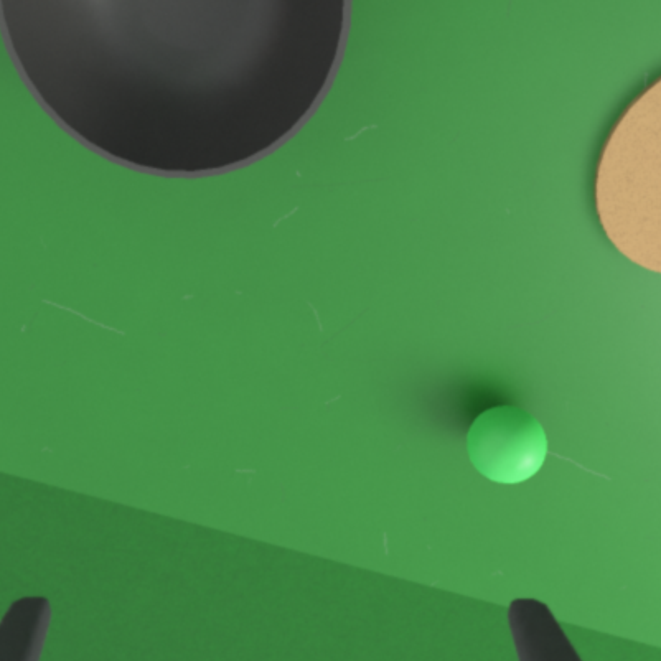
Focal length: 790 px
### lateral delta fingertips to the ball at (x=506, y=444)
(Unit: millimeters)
Right 112 mm.

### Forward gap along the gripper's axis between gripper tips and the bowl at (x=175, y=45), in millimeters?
254 mm.

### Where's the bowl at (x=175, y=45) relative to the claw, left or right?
Left.

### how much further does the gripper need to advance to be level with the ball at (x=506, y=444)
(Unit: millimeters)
214 mm.

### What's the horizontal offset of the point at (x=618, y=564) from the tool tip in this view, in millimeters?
Right 206 mm.

